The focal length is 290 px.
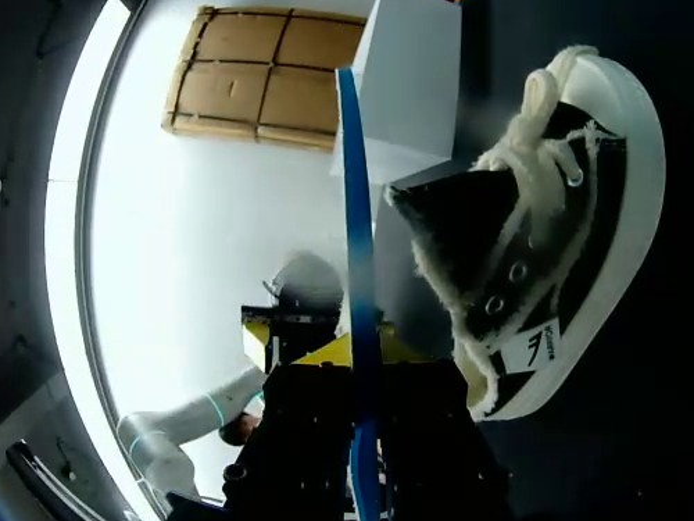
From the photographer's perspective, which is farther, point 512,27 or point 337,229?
point 337,229

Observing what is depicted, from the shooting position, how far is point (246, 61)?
1.235 metres

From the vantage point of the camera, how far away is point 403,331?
18.64 inches

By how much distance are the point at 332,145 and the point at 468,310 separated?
1.381 metres

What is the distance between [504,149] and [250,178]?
1.515 metres

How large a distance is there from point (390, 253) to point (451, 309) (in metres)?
0.485

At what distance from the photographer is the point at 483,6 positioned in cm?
26.0

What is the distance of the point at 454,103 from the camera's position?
35.1 centimetres

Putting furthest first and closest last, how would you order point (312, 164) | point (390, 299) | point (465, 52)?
point (312, 164) > point (390, 299) > point (465, 52)

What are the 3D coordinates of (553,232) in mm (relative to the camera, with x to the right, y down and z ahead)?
(91, -10, 106)

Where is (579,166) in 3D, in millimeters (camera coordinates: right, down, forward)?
(104, -40, 96)

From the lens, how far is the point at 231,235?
1.505 m

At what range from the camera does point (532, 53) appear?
0.611 ft

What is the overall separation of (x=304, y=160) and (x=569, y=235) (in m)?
1.496

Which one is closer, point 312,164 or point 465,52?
point 465,52

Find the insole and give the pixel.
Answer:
(356, 249)

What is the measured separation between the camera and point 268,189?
1.484 metres

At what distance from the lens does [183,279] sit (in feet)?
4.961
